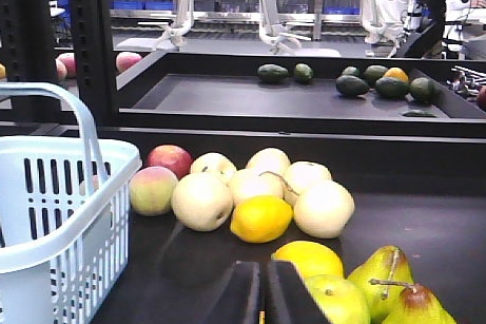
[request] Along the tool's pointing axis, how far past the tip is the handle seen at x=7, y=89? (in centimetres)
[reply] About 35.1 centimetres.
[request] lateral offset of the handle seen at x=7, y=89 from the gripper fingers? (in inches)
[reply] Left by 8.5 inches.
